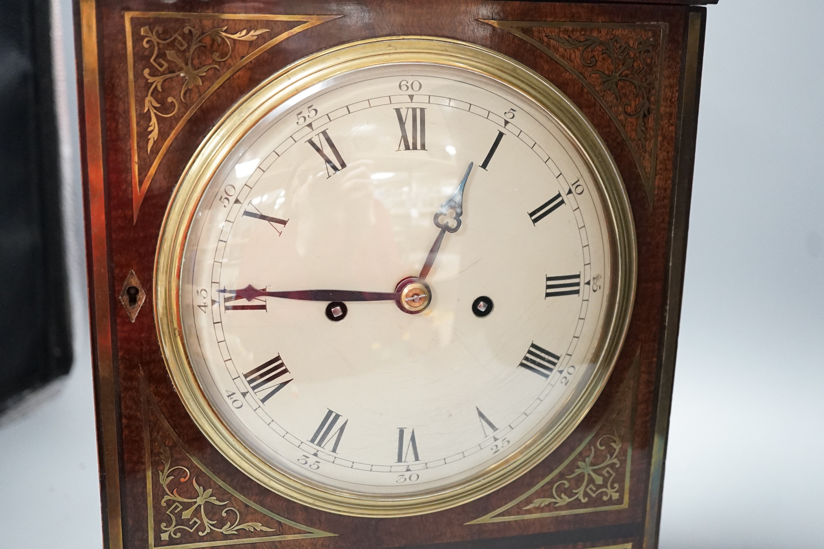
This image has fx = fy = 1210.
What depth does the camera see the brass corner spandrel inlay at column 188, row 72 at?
54.3 centimeters

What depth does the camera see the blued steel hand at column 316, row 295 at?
56.5 centimeters

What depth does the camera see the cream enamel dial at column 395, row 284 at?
57.5 centimeters

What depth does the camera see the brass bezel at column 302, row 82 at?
55.0 centimeters

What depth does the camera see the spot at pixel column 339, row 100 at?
55.6 centimeters

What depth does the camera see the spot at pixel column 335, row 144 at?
55.7 centimeters

